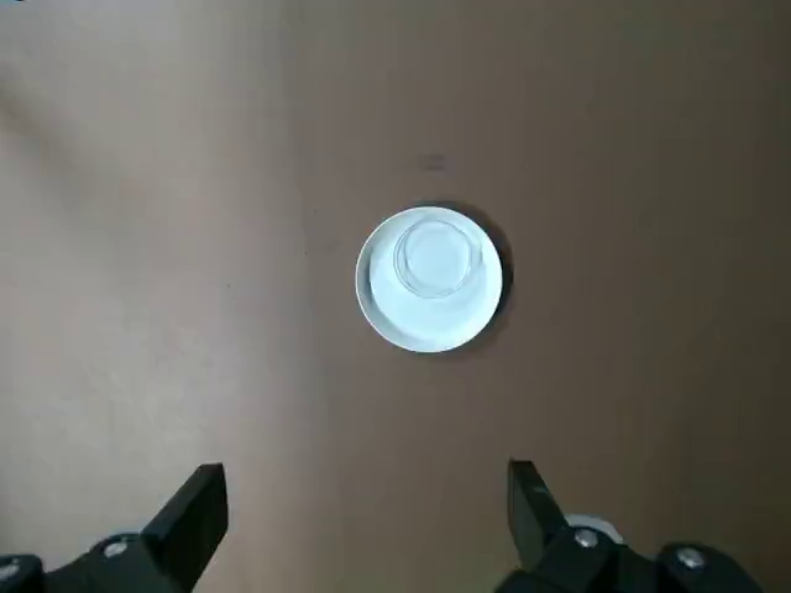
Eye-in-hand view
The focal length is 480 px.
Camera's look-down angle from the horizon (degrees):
82
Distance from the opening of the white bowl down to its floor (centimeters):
1.4
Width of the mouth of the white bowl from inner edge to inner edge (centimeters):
17.4
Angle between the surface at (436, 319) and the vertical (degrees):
89
